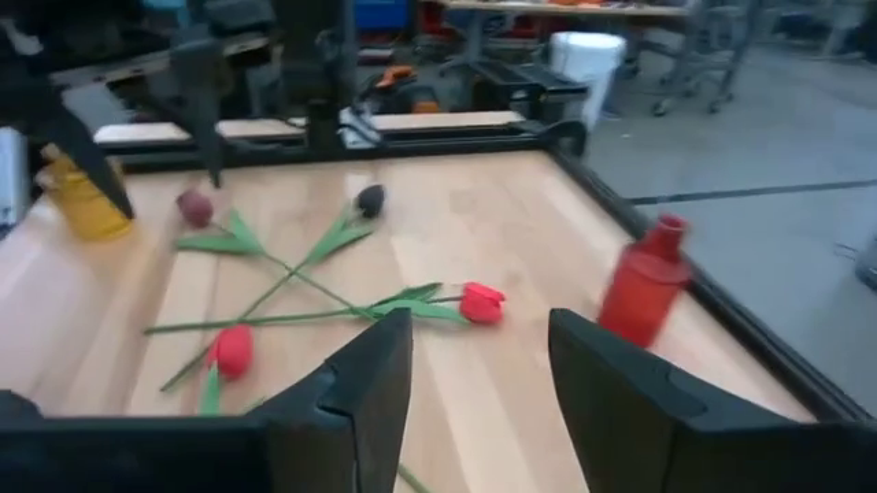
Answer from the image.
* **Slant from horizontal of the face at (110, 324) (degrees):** 0°
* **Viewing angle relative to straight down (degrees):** 53°
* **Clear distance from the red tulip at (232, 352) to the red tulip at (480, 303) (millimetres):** 183 mm
